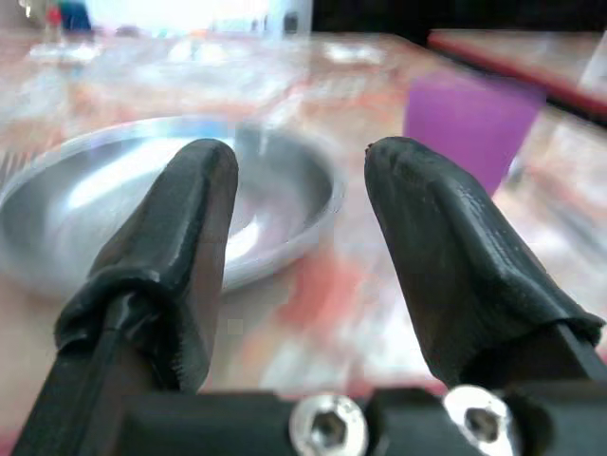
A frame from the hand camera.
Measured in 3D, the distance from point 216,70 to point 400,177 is 21 inches.
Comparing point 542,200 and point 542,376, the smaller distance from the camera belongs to point 542,376.
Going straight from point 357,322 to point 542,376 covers 4 inches.
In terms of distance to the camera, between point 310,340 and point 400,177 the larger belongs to point 310,340.
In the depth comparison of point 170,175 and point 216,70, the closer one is point 170,175.
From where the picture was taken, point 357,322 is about 7 inches away.
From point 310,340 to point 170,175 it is 4 inches.
